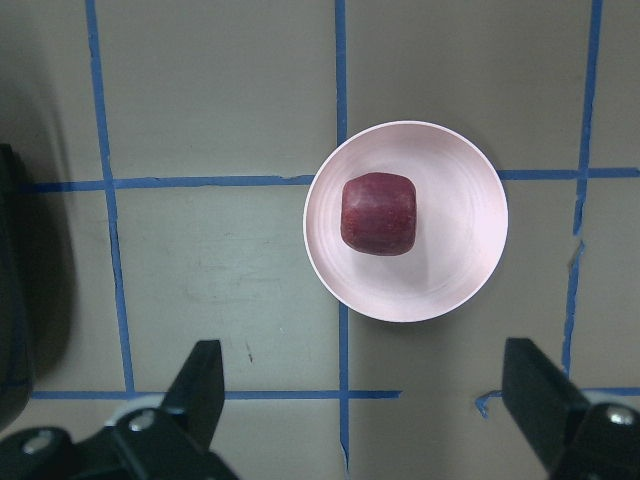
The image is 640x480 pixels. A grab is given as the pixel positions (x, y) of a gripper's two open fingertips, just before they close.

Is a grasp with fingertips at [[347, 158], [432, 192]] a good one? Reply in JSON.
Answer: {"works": false, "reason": "slips"}

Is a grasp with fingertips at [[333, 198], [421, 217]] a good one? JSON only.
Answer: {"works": true}

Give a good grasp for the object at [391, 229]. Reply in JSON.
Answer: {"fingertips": [[328, 212], [423, 216]]}

